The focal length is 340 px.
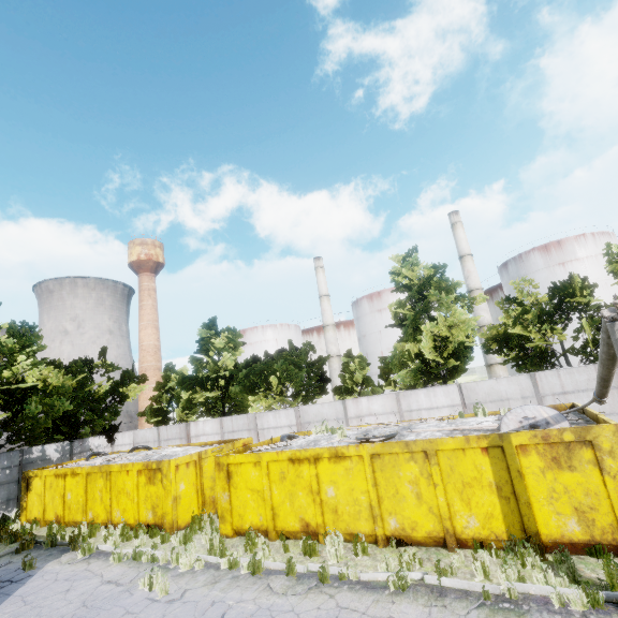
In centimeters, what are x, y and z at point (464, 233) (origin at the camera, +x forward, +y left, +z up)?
(4545, -2079, 1003)

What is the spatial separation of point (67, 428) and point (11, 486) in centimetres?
415

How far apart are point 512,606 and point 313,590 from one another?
4012mm

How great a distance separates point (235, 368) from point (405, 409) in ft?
41.1

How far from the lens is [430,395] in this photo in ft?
52.4

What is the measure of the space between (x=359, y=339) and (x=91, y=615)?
150ft

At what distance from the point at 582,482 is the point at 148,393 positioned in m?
73.1

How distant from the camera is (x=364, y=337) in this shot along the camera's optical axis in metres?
50.6

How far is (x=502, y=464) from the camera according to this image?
8122 mm

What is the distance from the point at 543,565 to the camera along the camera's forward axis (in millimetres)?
6489

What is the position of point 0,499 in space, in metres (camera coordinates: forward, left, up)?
(20.74, 18.23, -11.31)

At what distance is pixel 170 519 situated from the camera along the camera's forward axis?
1306cm

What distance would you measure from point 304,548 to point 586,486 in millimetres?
7063

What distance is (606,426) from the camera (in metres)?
7.24

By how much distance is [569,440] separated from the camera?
296 inches

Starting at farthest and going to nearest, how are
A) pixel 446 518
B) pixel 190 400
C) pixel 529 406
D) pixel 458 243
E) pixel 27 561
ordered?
pixel 458 243, pixel 190 400, pixel 27 561, pixel 529 406, pixel 446 518

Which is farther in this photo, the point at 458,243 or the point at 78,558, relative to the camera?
the point at 458,243

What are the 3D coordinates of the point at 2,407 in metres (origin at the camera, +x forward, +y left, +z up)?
(18.37, 16.03, -5.18)

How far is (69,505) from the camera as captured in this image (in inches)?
646

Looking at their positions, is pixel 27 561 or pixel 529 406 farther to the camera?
pixel 27 561

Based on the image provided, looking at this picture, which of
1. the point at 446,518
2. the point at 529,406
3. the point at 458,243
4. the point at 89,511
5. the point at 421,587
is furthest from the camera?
the point at 458,243

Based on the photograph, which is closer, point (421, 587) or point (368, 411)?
point (421, 587)

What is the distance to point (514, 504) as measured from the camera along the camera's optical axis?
789 centimetres
